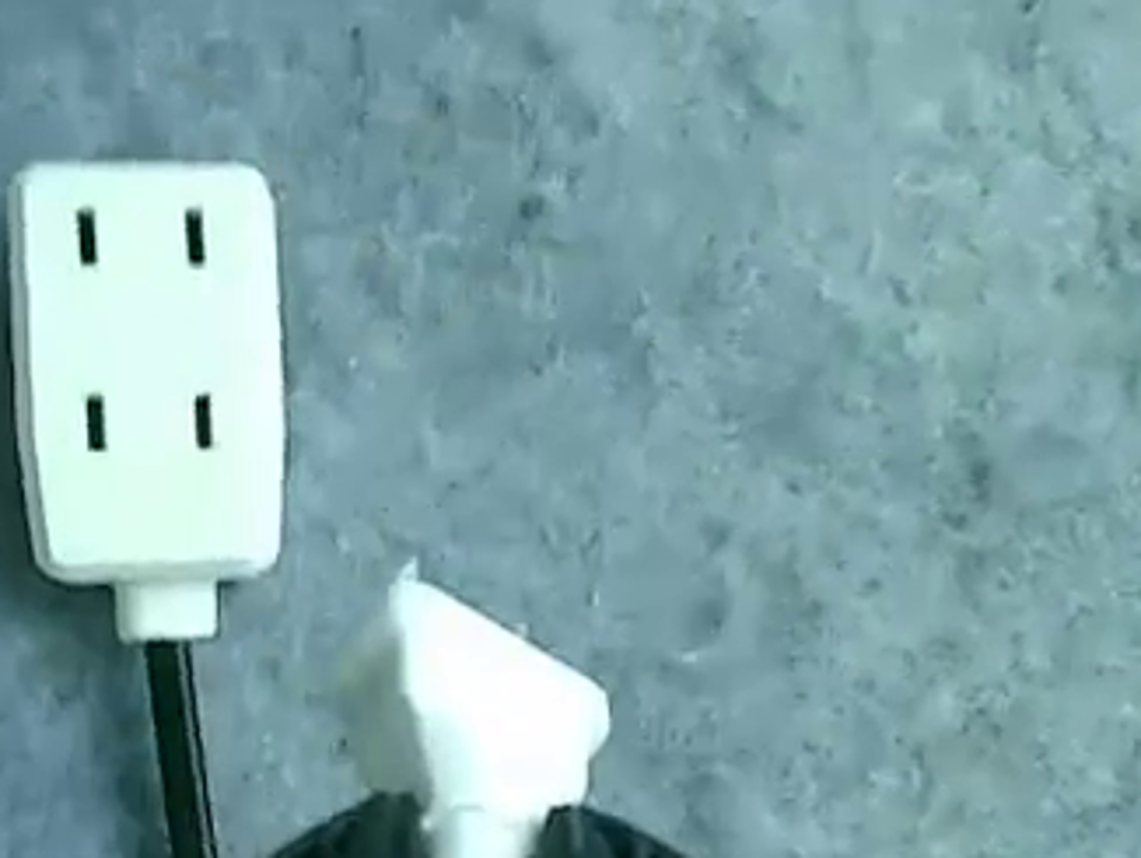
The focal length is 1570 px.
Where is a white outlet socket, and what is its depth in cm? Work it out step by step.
Position in the image: (152, 369)
Edge pixels: (142, 163), (154, 587)
Size in the image = sqrt((154 - 142)^2 + (587 - 163)^2) = 424 px
Physical size: about 4.8 cm
Depth = focal length * physical size / size in the image = 1570 * 4.8 / 424 = 17.8 cm
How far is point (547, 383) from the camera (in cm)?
20.5
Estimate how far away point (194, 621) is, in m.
0.187
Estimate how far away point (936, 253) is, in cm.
21.6
